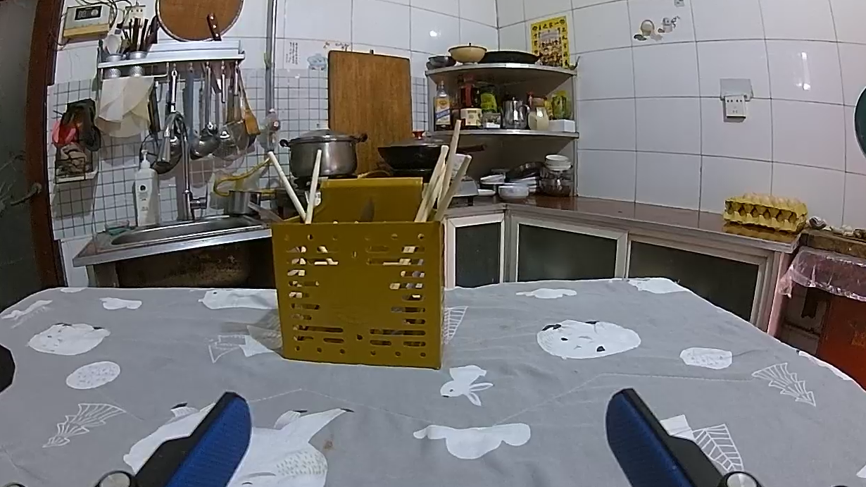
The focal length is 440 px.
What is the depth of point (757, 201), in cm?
115.2
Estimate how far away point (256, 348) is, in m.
0.415
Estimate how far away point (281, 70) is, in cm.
163.5
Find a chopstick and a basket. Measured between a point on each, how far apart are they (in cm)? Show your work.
Chopstick: at (312, 189), depth ≈ 44.2 cm
Basket: at (360, 290), depth ≈ 37.7 cm
Gap across the image ≈ 11.9 cm
Depth gap = 44.2 − 37.7 = 6.5 cm
Distance = √(gap across the image² + depth gap²) = √(11.9² + 6.5²) = 13.6 cm
